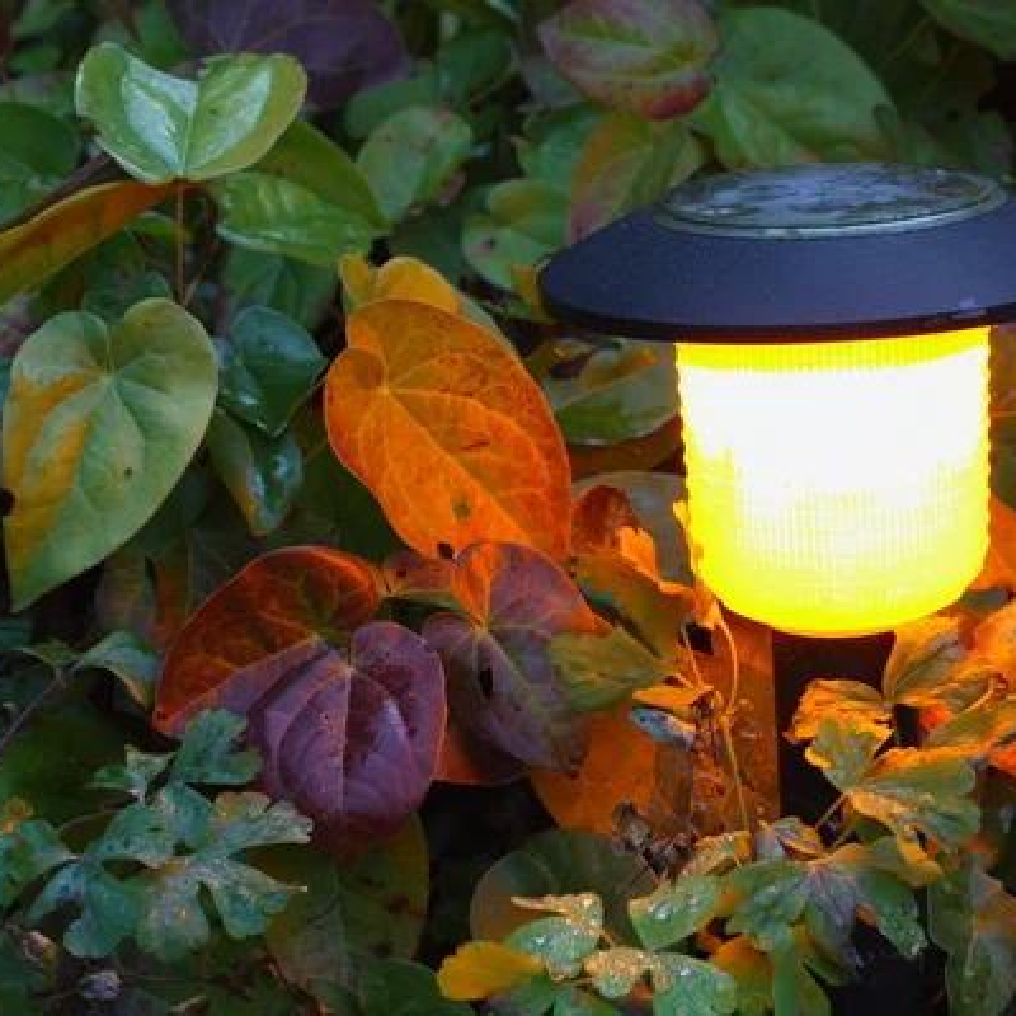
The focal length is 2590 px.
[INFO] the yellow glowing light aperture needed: 6.5 cm
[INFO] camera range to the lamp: 54.8 cm
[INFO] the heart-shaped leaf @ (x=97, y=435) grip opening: 4.4 cm
